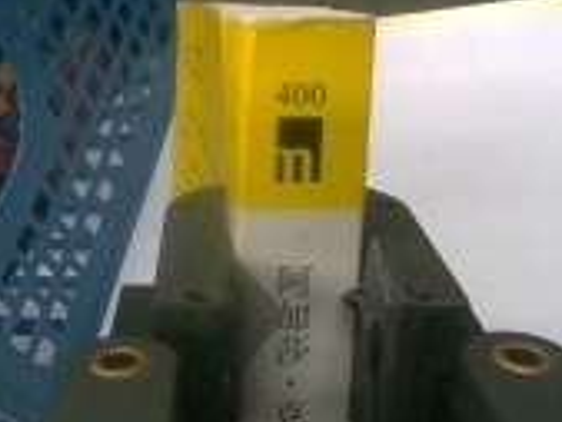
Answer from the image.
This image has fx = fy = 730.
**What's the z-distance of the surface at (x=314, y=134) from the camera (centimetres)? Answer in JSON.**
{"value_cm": 8.5}

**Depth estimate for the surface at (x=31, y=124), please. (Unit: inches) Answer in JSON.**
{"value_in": 11.8}

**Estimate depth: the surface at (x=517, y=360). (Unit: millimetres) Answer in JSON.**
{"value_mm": 77}

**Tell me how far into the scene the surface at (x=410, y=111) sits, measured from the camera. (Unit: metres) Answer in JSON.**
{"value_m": 0.362}

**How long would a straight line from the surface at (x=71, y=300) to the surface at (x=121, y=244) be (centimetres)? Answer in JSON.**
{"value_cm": 4.7}

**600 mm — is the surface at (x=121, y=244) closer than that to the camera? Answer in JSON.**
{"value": true}

